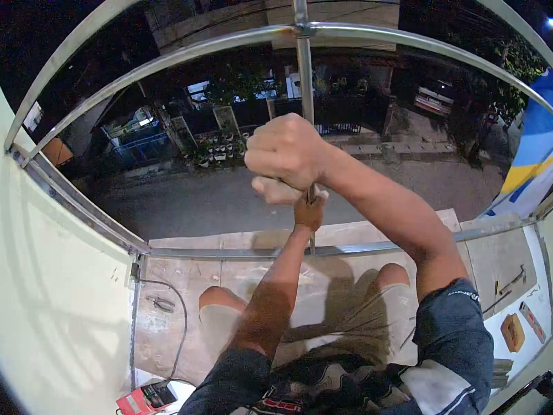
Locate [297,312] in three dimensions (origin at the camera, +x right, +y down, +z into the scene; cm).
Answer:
(7.8, 40.9, 75.3)

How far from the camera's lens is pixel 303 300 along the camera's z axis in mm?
790

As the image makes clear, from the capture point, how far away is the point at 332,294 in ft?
2.443

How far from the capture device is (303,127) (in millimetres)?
235

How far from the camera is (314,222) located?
0.466 m

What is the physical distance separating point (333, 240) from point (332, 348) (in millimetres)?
449

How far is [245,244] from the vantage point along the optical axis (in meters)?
0.973

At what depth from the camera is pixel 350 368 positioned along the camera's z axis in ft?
1.347

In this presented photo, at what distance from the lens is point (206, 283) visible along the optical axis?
35.62 inches

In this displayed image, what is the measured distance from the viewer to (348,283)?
0.752m

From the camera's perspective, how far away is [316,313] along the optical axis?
746 millimetres

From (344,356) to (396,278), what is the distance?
315mm

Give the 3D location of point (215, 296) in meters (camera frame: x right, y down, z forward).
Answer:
(-0.200, 0.288, 0.633)

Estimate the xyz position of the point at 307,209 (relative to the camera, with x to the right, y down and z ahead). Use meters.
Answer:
(0.068, 0.003, 0.464)
